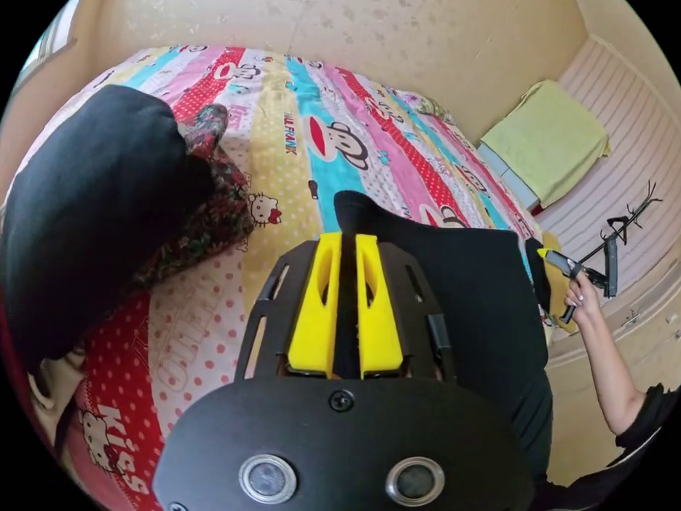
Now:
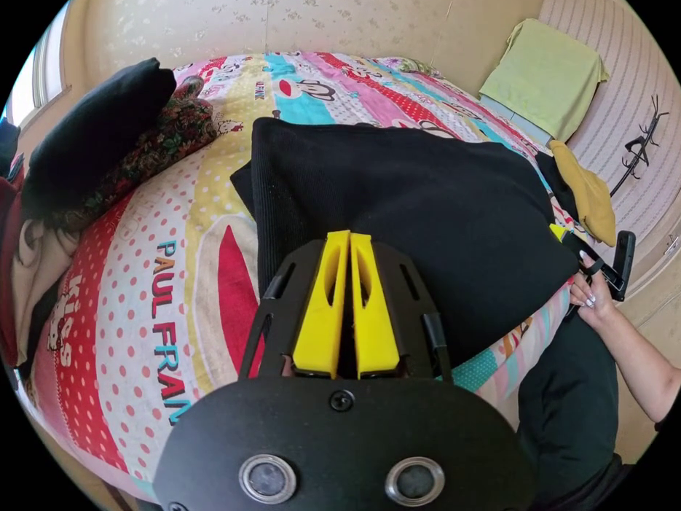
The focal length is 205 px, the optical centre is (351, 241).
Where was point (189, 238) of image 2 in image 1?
hidden
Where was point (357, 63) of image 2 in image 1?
[378, 93]
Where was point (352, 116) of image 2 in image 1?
[386, 201]
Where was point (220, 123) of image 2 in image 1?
[252, 200]
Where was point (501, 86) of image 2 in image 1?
[502, 139]
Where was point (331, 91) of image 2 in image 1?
[363, 151]
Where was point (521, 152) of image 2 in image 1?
[514, 234]
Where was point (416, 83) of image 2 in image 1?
[432, 133]
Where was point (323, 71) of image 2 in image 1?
[347, 103]
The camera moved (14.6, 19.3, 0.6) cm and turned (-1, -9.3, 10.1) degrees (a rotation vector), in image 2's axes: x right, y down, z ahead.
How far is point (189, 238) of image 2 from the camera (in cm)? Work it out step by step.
Match in image 1: hidden, so can't triangulate
Estimated depth ≈ 18.3 cm
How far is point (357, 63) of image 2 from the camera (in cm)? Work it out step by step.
Match in image 1: (378, 93)
Lens distortion: too large to triangulate
Estimated depth ≈ 109.6 cm
